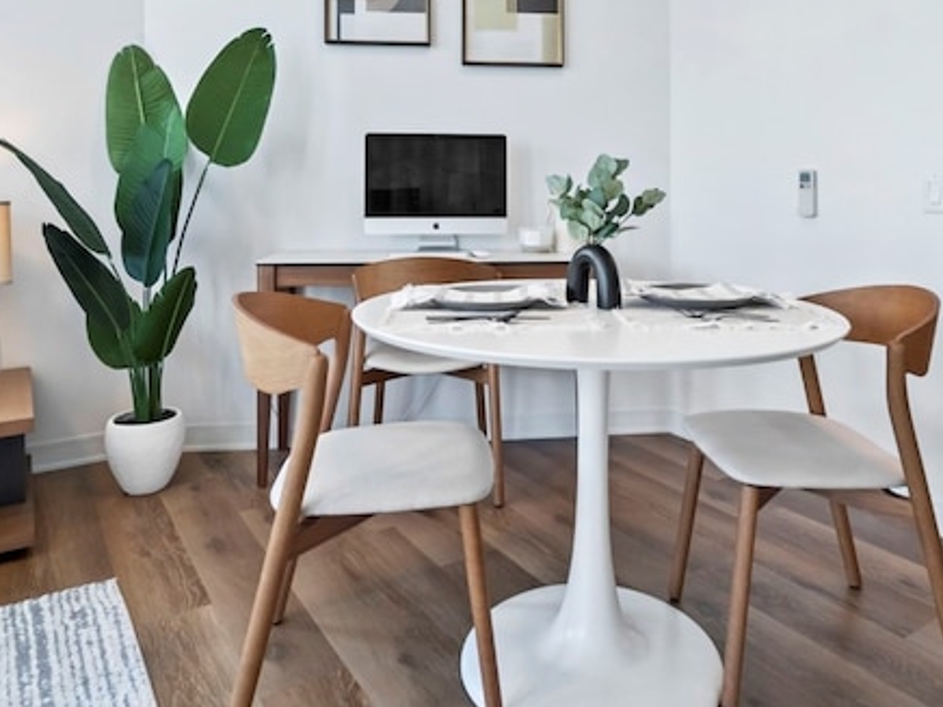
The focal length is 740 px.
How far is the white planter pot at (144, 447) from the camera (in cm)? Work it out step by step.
Endpoints: (131, 413), (131, 496)
True size: about 28.3 cm
Size in the image = 496 - 413 = 83 px
Depth = focal length * true size / size in the image = 740 * 28.3 / 83 = 252.3 cm
